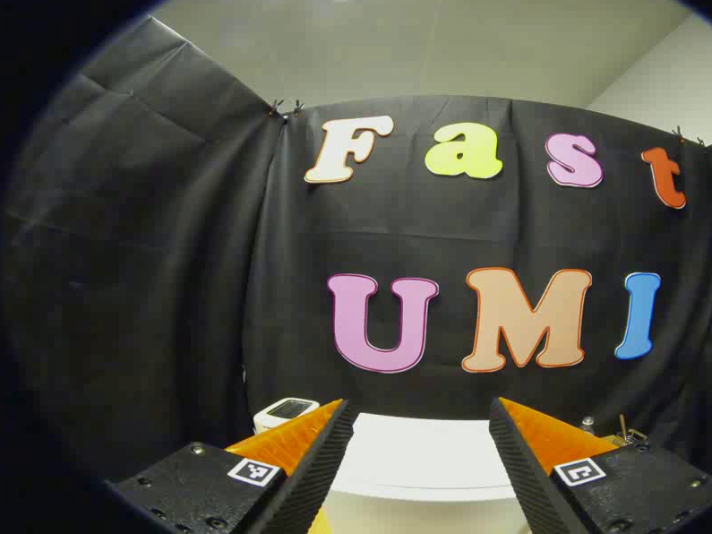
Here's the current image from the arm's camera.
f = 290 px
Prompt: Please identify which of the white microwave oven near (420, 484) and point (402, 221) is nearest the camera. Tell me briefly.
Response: The closer one is the white microwave oven near (420, 484).

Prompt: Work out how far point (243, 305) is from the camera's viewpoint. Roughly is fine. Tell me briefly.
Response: It's 876 mm away.

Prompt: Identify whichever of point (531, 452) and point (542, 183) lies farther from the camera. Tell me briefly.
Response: The farther one is point (542, 183).

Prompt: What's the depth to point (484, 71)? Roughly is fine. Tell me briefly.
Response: It's 791 mm away.

